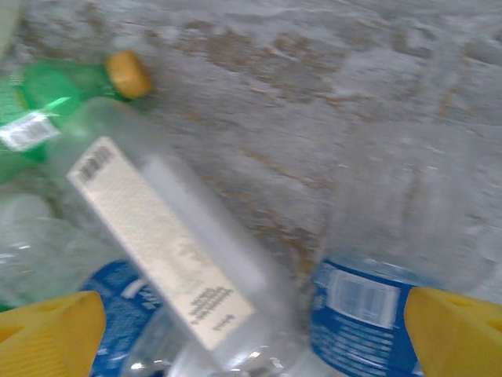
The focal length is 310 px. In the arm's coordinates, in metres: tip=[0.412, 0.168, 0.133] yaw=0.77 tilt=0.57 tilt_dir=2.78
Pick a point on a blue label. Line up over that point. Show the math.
Blue label: pixel (131, 302)
Where the gripper would land: (299, 253)
Error right in the image ≈ -0.088 m
Error up in the image ≈ -0.022 m
Image right, in the arm's axes = (cos(yaw), sin(yaw)) = (cos(0.77), sin(0.77)) = (0.718, 0.696)
Image up, in the arm's axes = (-sin(yaw), cos(yaw)) = (-0.696, 0.718)
Move = error right × image right + error up × image up = -0.088 × (0.718, 0.696) + (-0.022) × (-0.696, 0.718) = (-0.048, -0.077) m
New position = tip + move = (0.412, 0.168) + (-0.048, -0.077) = (0.364, 0.091) m
Length of the move = √((-0.048)² + (-0.077)²) = 0.091 m
Lined up already (within 0.02 m)? 0.091 ≥ 0.02, so no
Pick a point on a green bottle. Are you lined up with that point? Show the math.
Green bottle: pixel (41, 94)
Where the gripper would land: (299, 253)
Error right in the image ≈ -0.147 m
Error up in the image ≈ 0.102 m
Image right, in the arm's axes = (cos(yaw), sin(yaw)) = (cos(0.77), sin(0.77)) = (0.718, 0.696)
Image up, in the arm's axes = (-sin(yaw), cos(yaw)) = (-0.696, 0.718)
Move = error right × image right + error up × image up = -0.147 × (0.718, 0.696) + 0.102 × (-0.696, 0.718) = (-0.177, -0.029) m
New position = tip + move = (0.412, 0.168) + (-0.177, -0.029) = (0.235, 0.139) m
Length of the move = √((-0.177)² + (-0.029)²) = 0.179 m
Lined up (within 0.02 m)? 0.179 ≥ 0.02, so no
